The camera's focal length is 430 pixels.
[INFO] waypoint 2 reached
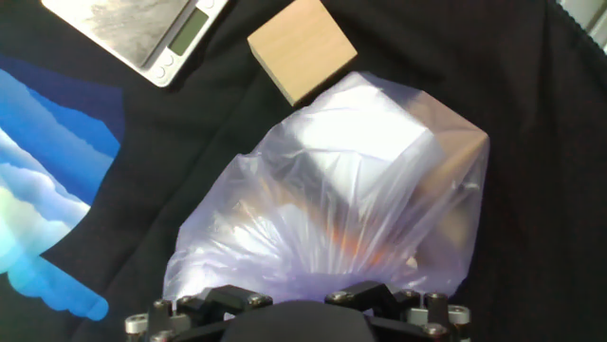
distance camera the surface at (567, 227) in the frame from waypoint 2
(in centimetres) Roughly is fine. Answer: 39
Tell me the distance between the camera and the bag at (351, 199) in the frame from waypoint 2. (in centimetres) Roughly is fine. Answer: 23
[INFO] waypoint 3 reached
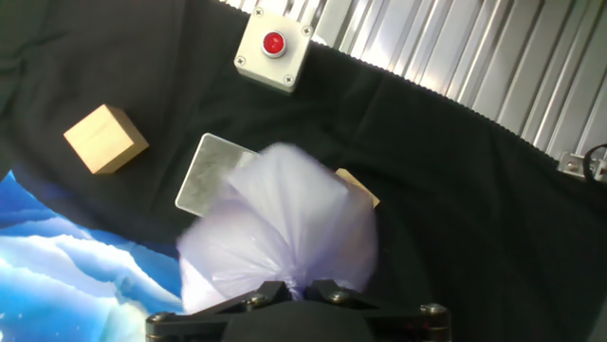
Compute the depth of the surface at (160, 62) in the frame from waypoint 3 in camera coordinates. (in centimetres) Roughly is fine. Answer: 57
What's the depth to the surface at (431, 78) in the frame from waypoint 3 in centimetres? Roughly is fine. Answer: 58
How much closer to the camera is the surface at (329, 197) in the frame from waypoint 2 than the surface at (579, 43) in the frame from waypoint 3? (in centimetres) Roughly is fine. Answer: 35
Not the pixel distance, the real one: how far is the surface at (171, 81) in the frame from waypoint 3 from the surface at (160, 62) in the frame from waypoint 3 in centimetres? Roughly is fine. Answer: 3
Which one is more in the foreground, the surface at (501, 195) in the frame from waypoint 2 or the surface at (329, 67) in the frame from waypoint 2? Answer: surface at (329, 67) in the frame from waypoint 2
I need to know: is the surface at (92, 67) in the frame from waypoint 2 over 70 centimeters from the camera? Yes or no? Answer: no
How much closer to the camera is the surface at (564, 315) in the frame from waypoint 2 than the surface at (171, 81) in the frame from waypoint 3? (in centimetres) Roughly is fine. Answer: 18
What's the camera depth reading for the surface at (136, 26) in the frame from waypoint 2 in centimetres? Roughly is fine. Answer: 36
